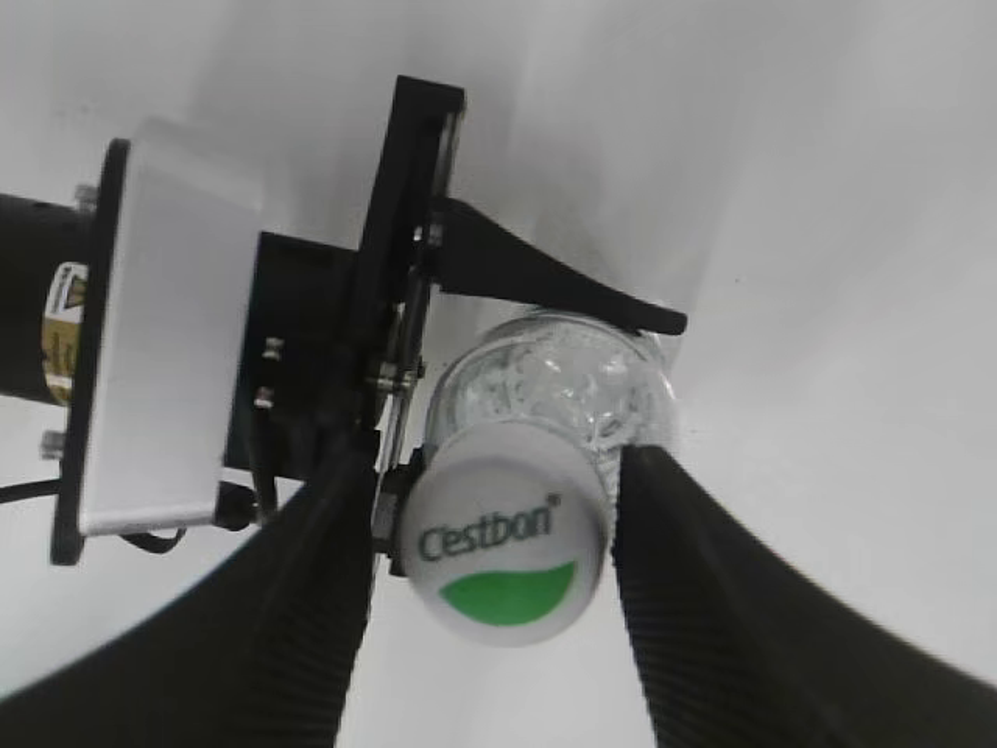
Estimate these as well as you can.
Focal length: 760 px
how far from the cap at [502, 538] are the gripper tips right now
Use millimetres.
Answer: 13mm
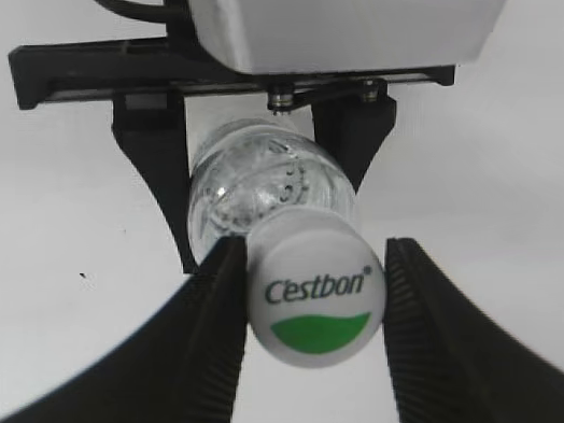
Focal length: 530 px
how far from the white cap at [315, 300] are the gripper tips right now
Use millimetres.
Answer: 12mm
